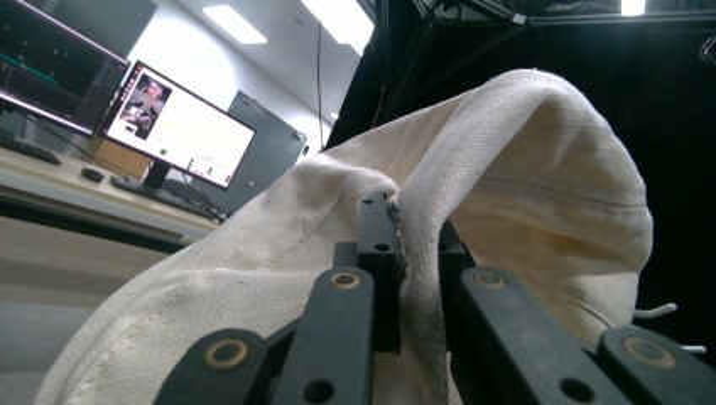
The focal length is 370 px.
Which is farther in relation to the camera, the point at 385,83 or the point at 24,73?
the point at 385,83

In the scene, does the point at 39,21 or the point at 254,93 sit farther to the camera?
the point at 254,93

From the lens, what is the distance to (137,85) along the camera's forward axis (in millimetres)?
1648

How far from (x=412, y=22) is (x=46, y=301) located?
5.988ft

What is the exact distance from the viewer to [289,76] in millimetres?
4580

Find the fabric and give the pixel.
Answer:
[515,169]

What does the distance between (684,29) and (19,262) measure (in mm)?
2157

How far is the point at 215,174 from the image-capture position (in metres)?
2.030

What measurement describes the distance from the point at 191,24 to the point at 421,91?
120.63 inches

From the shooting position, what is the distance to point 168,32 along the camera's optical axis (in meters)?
3.634

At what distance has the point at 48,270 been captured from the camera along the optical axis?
3.958 ft

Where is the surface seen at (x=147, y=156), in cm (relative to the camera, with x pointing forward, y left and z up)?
(175.8, 101.5, 22.6)

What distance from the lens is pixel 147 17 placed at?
74.86 inches

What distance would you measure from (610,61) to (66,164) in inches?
81.45

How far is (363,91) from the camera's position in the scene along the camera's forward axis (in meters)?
1.919

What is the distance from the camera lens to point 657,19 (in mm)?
1115

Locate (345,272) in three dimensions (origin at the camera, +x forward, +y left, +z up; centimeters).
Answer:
(7.5, 0.3, -1.4)

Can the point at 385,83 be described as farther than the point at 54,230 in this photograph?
Yes
